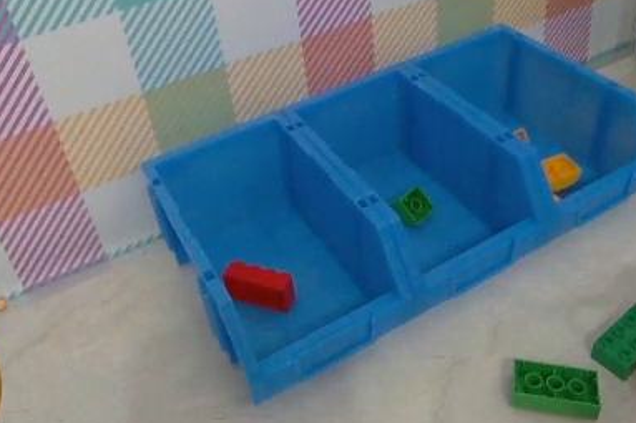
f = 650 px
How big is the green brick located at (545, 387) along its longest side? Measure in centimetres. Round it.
6 cm.

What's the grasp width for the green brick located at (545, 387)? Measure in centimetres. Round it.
4 cm.

